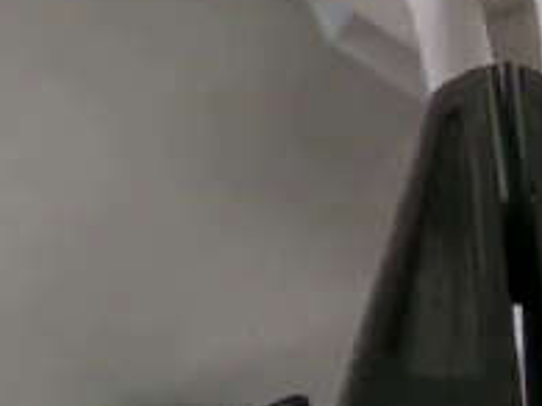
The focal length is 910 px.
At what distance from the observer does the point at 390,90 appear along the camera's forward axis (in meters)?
1.06

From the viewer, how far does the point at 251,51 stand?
3.724ft

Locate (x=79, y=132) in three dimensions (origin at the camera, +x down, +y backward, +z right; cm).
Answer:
(-9.0, -118.1, -23.1)

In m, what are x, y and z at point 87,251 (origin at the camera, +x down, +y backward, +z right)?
(0.055, -1.135, -0.210)

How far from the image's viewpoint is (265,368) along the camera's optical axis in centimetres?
103.0

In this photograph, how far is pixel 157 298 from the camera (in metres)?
1.09

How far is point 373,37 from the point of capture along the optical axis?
1076 mm

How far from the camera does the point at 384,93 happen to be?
106.3 cm

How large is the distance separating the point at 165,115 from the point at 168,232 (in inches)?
5.84

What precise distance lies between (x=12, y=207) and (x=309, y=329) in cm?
41.1

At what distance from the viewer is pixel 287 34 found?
1.12m

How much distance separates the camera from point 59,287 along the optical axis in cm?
113.3

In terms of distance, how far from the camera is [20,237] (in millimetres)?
1167

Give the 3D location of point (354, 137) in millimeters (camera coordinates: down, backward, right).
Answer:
(-77, -1063, 100)
